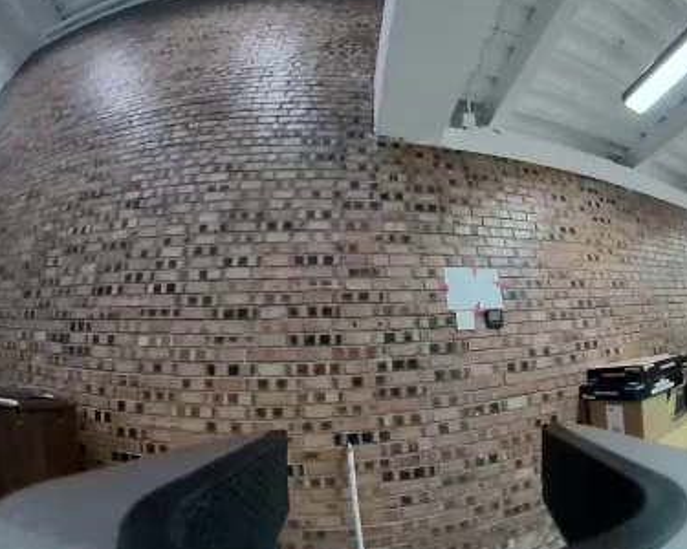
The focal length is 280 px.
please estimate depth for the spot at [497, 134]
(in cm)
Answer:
about 153.5 cm
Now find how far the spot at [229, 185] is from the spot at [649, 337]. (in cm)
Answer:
about 270.2 cm
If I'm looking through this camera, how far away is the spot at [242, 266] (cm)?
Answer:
about 128.9 cm
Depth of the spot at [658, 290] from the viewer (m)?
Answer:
about 1.169 m
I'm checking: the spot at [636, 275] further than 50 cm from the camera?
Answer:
yes
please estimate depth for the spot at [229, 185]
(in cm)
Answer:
about 142.5 cm
